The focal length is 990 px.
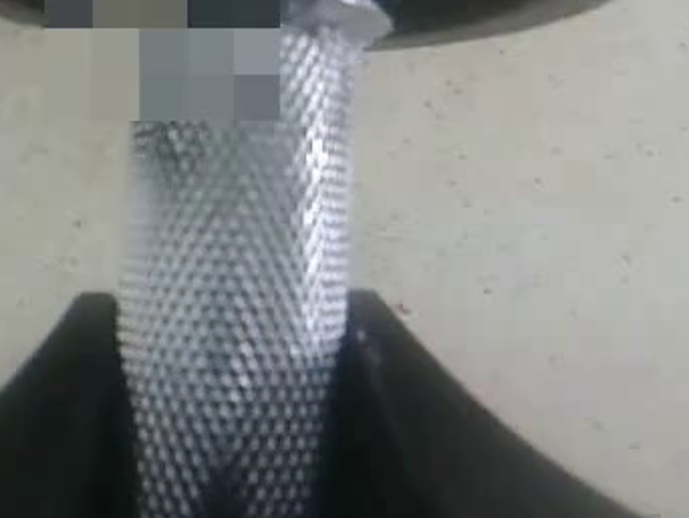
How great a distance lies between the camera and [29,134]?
17.1cm

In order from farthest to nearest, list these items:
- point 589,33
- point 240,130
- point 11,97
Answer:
point 589,33 → point 11,97 → point 240,130

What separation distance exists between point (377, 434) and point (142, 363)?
0.024 m

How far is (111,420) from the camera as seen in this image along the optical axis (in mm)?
98

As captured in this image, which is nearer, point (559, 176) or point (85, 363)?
point (85, 363)

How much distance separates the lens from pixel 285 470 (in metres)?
0.099

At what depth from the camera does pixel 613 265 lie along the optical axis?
0.209 metres

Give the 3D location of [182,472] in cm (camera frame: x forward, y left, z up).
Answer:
(9.7, 1.6, -2.0)

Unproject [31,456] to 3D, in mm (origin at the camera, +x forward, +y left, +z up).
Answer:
(83, 26, -16)

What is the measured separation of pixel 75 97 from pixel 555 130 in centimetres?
9.9

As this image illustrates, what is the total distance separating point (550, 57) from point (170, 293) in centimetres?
14.0

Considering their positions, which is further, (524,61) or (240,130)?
(524,61)

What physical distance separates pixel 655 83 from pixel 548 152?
0.032 metres

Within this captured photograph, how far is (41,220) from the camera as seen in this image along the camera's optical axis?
169 mm

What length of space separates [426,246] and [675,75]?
0.237 feet

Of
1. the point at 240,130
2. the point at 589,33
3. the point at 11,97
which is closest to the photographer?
the point at 240,130

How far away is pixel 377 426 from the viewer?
0.093 m

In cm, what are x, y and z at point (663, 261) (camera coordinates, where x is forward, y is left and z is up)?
(21.3, -6.4, 0.0)

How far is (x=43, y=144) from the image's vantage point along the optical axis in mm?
172

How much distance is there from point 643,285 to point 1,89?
13.2 centimetres

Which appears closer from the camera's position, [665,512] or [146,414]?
[146,414]

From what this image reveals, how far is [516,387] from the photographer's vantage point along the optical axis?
0.197 metres

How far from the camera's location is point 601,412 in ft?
0.661
